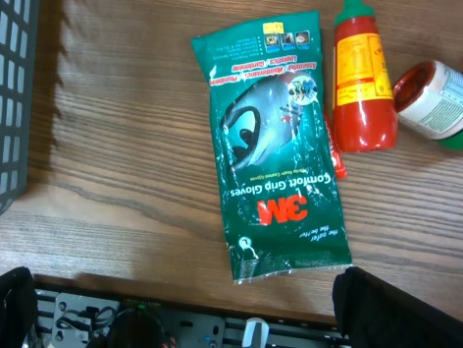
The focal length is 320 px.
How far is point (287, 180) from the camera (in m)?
0.363
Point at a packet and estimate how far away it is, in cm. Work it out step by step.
Location: (260, 57)
Edge pixels: (253, 20), (292, 271)
Size in the image = √((292 - 253)² + (271 - 20)²) = 254 px
True size ≈ 28.4 cm
Distance = focal length · true size / size in the image = 320 · 28.4 / 254 = 35.8 cm
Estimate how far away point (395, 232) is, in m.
0.385
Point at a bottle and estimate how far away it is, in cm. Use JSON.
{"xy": [364, 116], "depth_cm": 32.3}
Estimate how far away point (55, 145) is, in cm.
38.3
